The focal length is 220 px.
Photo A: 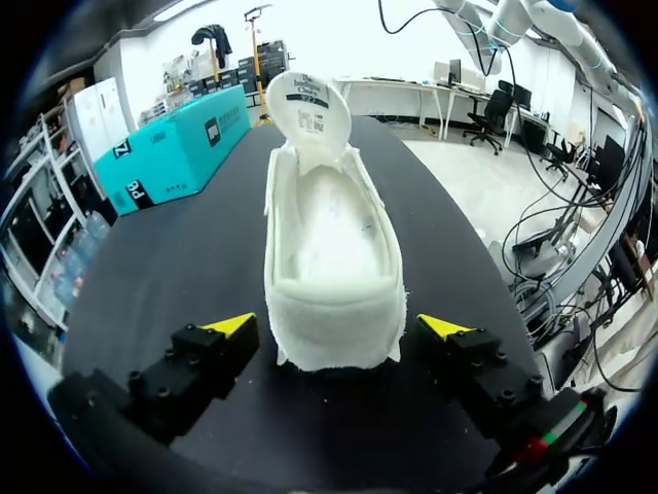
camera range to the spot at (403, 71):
225.8cm
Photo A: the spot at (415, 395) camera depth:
12.4cm
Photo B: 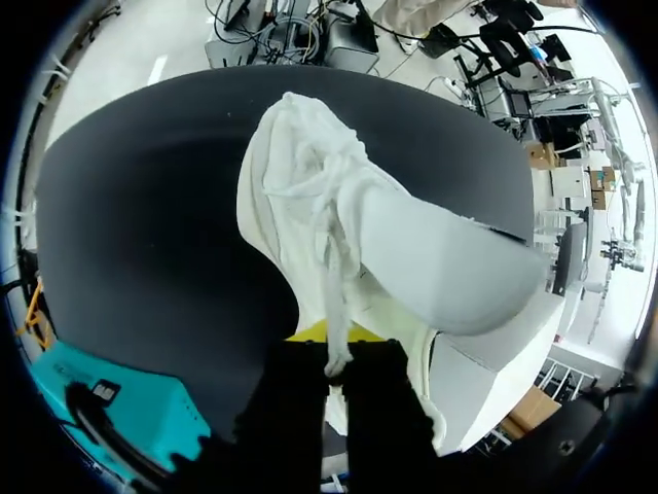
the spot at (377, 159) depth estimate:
25.1cm
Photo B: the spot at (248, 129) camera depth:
20.5cm
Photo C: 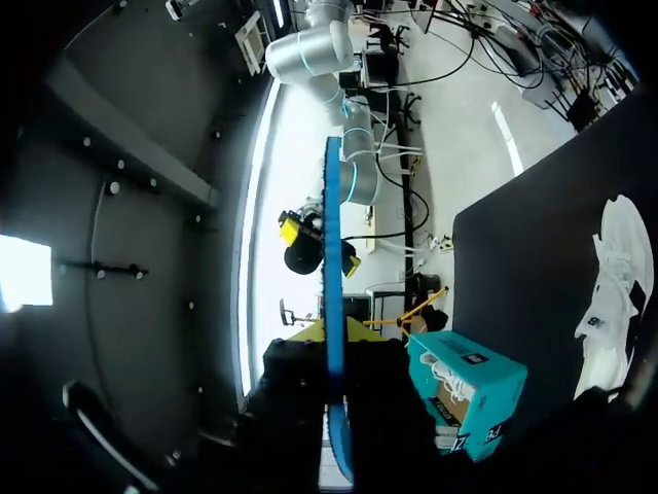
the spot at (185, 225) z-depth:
260.2cm
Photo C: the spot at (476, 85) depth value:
119.1cm
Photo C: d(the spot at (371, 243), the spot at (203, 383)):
365.4cm
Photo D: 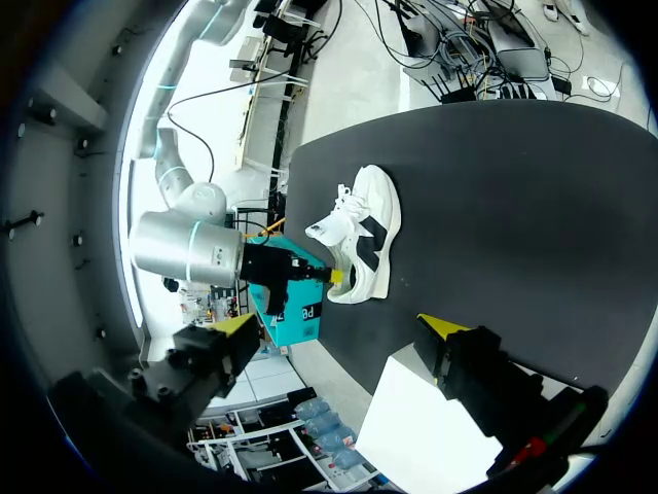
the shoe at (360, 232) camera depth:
39.9cm
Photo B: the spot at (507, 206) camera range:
34.7cm
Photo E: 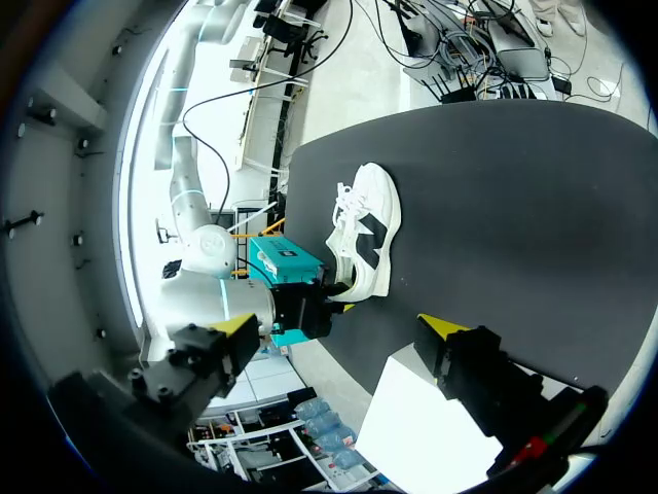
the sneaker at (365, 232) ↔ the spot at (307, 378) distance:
304.0cm
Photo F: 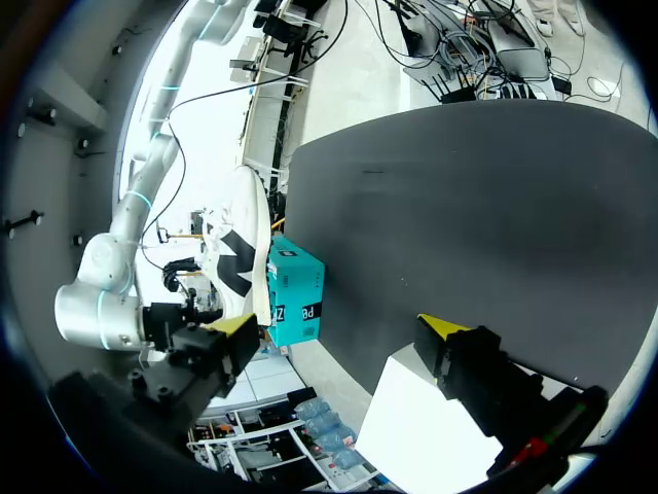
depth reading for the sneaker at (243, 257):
31.7cm
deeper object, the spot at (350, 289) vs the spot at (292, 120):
the spot at (292, 120)
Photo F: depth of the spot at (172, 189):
245.4cm
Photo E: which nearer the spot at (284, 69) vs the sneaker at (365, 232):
the sneaker at (365, 232)
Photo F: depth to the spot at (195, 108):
230.6cm
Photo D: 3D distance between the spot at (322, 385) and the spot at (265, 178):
313.6cm
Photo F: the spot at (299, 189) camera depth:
83.0cm
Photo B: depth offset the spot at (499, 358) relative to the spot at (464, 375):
-3.1cm
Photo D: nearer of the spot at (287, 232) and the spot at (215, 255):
the spot at (215, 255)
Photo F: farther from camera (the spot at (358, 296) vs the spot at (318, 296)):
the spot at (318, 296)
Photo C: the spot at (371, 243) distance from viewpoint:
285.0cm
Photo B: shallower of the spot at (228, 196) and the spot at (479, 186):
the spot at (228, 196)
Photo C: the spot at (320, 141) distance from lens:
343.9cm
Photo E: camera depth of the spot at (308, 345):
254.5cm
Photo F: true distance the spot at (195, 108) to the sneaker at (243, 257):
344.5cm
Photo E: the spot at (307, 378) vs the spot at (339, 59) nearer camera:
the spot at (339, 59)
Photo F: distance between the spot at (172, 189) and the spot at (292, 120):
211.9cm
